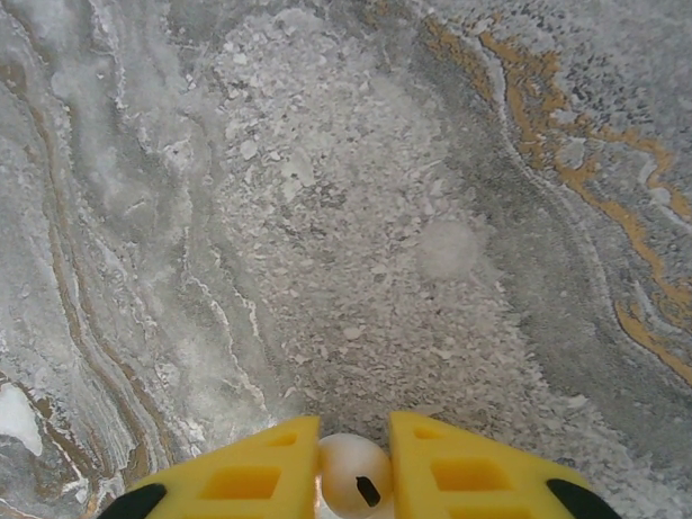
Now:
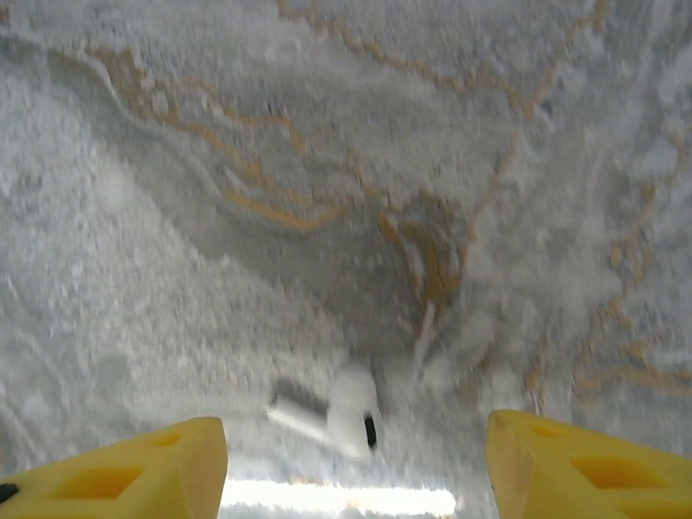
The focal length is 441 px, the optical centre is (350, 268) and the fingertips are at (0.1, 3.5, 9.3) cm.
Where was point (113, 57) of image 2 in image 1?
[522, 60]
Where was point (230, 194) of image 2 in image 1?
[626, 317]
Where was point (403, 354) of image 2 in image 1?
out of view
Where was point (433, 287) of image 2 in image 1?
out of view
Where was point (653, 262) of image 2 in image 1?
out of view
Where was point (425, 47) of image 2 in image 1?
out of view
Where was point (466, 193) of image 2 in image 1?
out of view
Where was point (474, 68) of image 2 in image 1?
out of view
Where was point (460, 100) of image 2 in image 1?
out of view
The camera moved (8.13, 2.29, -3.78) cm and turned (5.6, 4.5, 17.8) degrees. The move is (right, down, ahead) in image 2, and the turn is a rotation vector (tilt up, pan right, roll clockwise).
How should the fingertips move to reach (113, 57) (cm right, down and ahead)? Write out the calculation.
In image 1: (522, 60)
Lens distortion: small
Without the rotation = (522, 60) rotated by (-5.6, -4.5, -17.8) degrees = (417, 80)
Shift in x = 417 − 113 = 304 px
Pixels from centre = 417 − 350 = 67 px
Depth = (focal length × move right − pixels from centre × move ahead) ÷ shift = (441 × 8.13 − 67 × (-3.78)) ÷ 304 = (3585.33 − (-253.26)) ÷ 304 = 3838.59 ÷ 304 = 12.6 cm
Right of the camera = (x − centre x) × depth ÷ focal length = (113 − 350) × 12.6 ÷ 441 = -6.8 cm
Down from the camera = (y − centre y) × depth ÷ focal length = (57 − 268) × 12.6 ÷ 441 = -6.0 cm
From the fingertips = (right, down, depth) − fingertips = (-6.8, -6.0, 12.6) − (0.1, 3.5, 9.3) = (-6.9, -9.5, 3.3) cm
Between the fingers? no
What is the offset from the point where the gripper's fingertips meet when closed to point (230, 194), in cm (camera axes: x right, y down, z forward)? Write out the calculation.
In image 1: (626, 317)
Lens distortion: small
Without the rotation = (626, 317) rotated by (-5.6, -4.5, -17.8) degrees = (590, 279)
Shift in x = 590 − 230 = 360 px
Pixels from centre = 590 − 350 = 240 px
Depth = (focal length × move right − pixels from centre × move ahead) ÷ shift = (441 × 8.13 − 240 × (-3.78)) ÷ 360 = (3585.33 − (-907.2)) ÷ 360 = 4492.53 ÷ 360 = 12.5 cm
Right of the camera = (x − centre x) × depth ÷ focal length = (230 − 350) × 12.5 ÷ 441 = -3.4 cm
Down from the camera = (y − centre y) × depth ÷ focal length = (194 − 268) × 12.5 ÷ 441 = -2.1 cm
From the fingertips = (right, down, depth) − fingertips = (-3.4, -2.1, 12.5) − (0.1, 3.5, 9.3) = (-3.5, -5.6, 3.2) cm
Between the fingers? no
